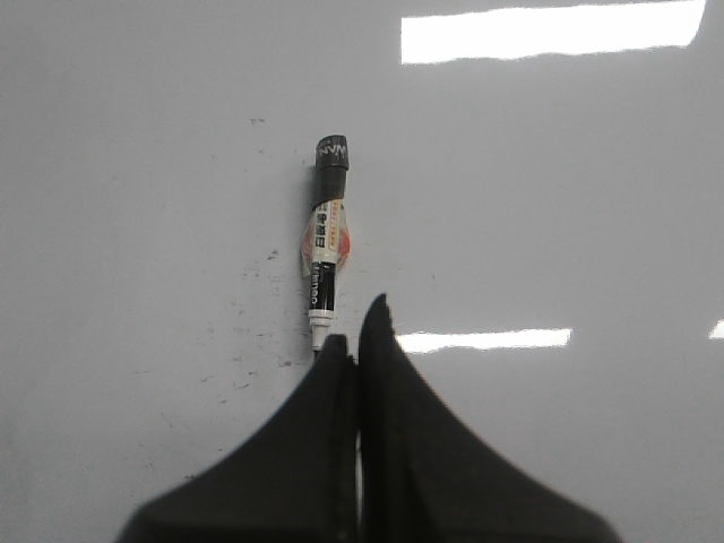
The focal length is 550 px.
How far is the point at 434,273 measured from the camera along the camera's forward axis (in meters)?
0.346

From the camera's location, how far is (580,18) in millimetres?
384

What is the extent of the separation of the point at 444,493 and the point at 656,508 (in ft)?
1.057

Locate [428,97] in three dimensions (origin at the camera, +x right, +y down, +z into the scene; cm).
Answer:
(4.4, -9.9, 37.1)

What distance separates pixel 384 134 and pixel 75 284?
21.3 cm

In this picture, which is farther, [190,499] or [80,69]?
[80,69]

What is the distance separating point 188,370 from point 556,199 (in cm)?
25.1

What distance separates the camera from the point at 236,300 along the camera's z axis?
339 millimetres

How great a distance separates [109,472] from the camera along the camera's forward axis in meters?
0.314

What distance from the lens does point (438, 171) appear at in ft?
1.182

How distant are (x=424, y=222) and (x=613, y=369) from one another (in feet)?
0.469

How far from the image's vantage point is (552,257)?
349 mm

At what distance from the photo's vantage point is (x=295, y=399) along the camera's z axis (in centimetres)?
9.3

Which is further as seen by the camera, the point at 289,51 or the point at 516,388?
the point at 289,51

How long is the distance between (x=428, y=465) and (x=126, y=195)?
328 mm

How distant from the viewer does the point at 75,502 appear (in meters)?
0.309

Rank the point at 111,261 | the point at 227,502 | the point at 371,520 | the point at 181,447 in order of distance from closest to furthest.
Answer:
the point at 227,502 < the point at 371,520 < the point at 181,447 < the point at 111,261

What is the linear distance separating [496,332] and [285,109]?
7.74 inches

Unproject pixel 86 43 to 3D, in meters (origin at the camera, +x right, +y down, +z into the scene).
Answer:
(-0.185, -0.135, 0.374)

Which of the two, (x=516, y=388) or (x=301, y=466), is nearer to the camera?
(x=301, y=466)

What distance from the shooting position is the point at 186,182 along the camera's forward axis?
0.355 metres

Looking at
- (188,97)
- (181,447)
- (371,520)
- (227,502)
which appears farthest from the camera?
(188,97)

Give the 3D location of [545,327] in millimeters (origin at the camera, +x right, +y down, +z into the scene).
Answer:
(111, 49, 339)
